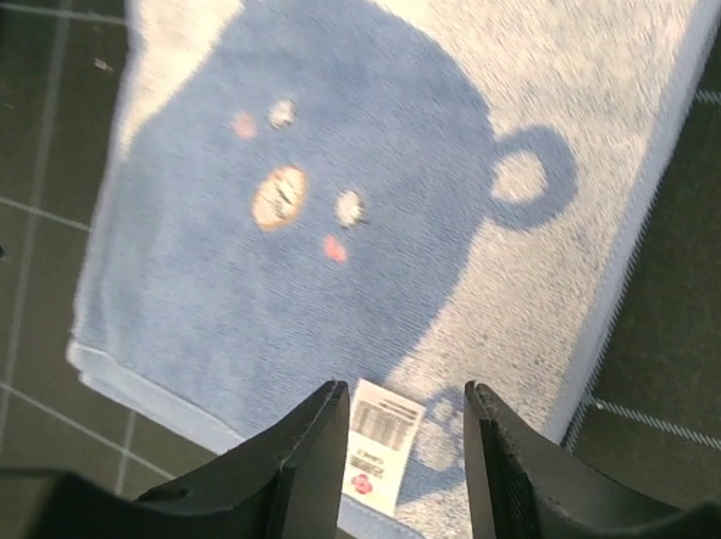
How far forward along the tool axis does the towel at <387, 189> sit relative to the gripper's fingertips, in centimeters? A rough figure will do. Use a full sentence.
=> Moving straight along its axis, the tool tip reaches the level of the towel at <387, 189> after 11 cm.
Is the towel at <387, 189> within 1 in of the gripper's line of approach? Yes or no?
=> yes
